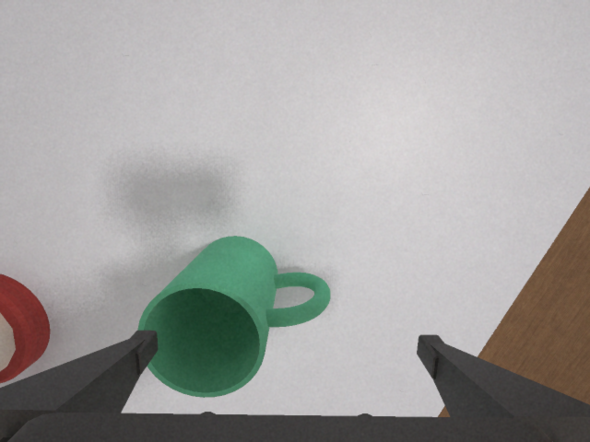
Up or down, in the image from the gripper's camera, to point the fingers at the spot at pixel <502, 54>? -> The answer is up.
For alignment with the spot at pixel <557, 87>, how should the TCP move sideways and vertically in the tool frame? -> Correction is 18.0 cm right and 11.9 cm up.
distance from fingertips to the mug at <218, 325>? -> About 11.6 cm straight-line.
Along the approach axis only, how far from the fingertips to the spot at pixel <121, 336>? -> 11.9 cm more.
How much lateral travel brings the tool tip in line with the spot at pixel <502, 54>? -> Maybe 14.1 cm right.
